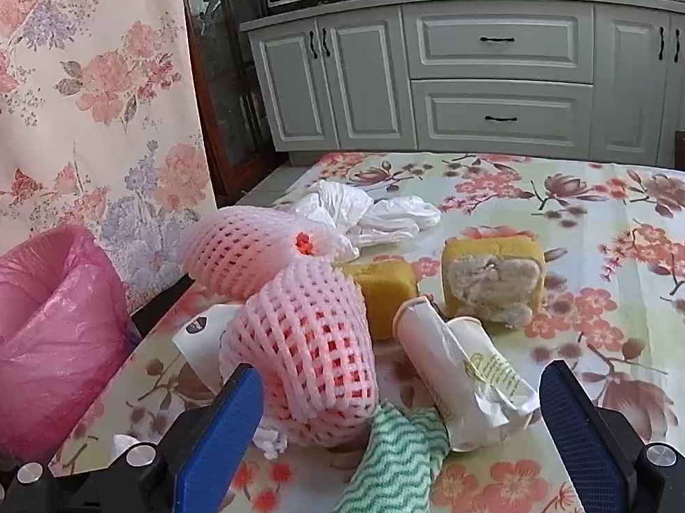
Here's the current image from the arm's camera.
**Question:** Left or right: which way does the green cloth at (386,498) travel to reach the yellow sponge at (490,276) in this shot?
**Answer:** right

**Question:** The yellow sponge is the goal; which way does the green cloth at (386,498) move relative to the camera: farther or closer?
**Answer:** farther

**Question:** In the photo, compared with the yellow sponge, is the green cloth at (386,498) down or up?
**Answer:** down

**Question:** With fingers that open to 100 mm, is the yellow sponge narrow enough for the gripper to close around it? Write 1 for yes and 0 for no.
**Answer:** 1

